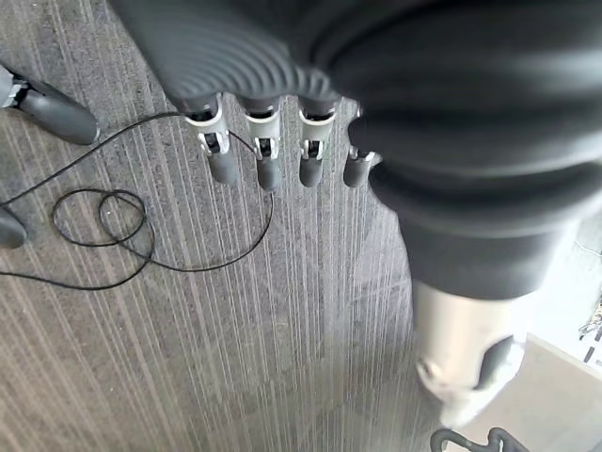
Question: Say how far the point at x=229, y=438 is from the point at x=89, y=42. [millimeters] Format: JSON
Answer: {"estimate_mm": 929}

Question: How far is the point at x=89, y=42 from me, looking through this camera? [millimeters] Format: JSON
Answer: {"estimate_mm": 447}

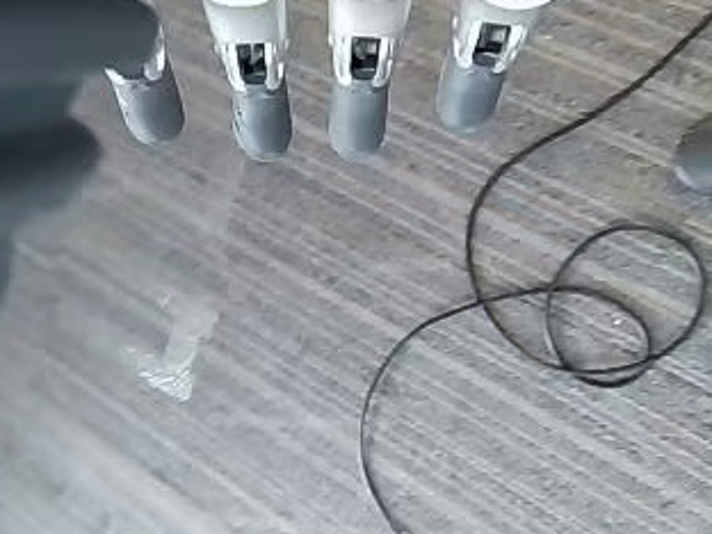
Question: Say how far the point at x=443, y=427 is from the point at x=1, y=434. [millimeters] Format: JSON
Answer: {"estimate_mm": 641}

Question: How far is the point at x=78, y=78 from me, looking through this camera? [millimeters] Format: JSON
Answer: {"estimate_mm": 66}

